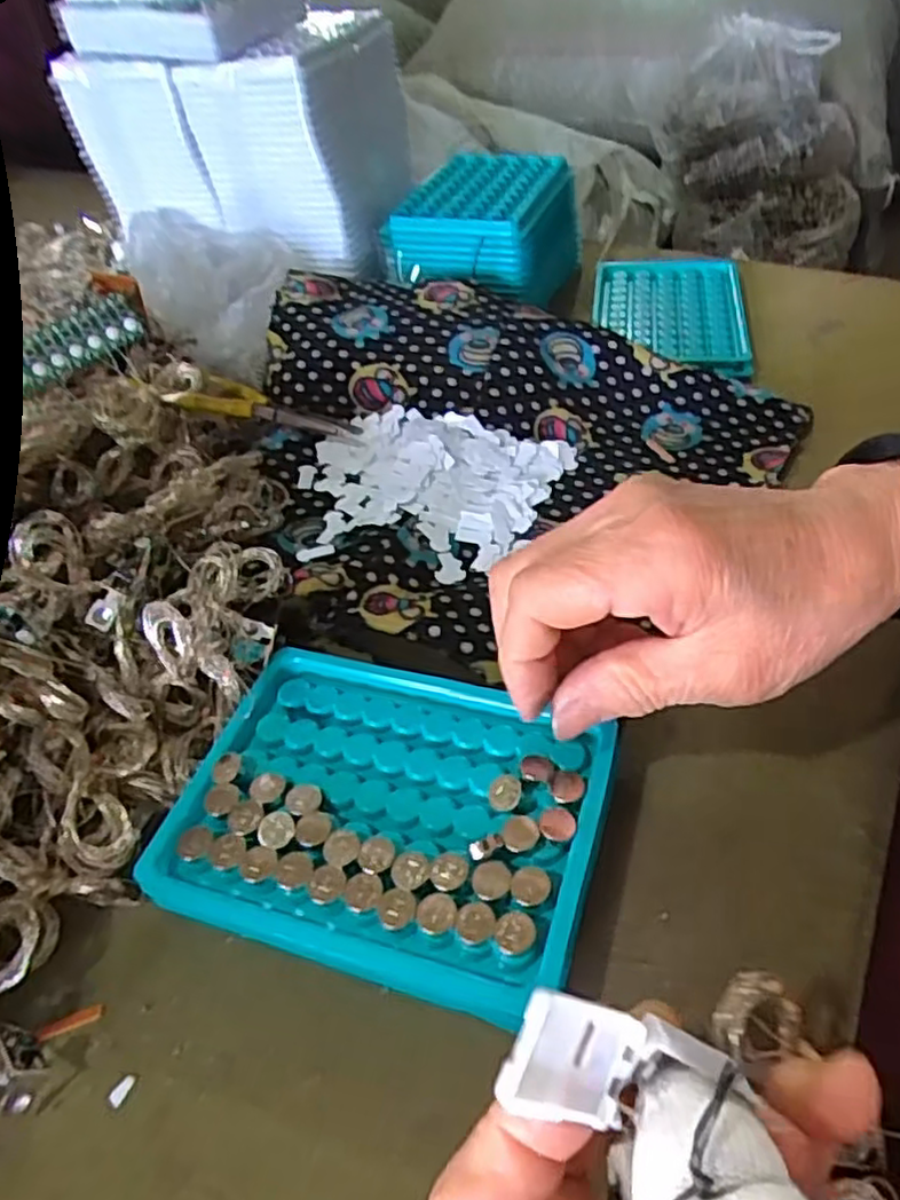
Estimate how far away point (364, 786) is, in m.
0.245
